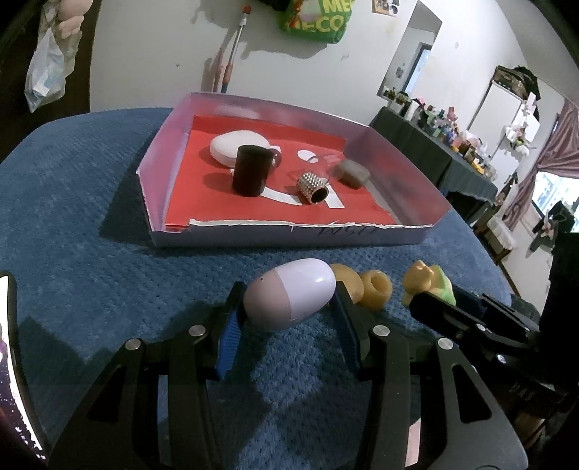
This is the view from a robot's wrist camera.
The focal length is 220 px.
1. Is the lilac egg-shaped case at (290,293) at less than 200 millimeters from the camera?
Yes
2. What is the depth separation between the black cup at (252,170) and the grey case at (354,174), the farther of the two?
Roughly 95 millimeters
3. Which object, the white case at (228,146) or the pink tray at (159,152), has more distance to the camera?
The white case
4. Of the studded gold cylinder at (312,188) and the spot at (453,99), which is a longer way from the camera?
The spot at (453,99)
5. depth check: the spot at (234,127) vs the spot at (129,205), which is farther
The spot at (234,127)
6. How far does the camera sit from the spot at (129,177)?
Roughly 195 millimeters
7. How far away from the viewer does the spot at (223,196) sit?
Roughly 213 millimeters
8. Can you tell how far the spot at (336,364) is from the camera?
Roughly 131 millimeters
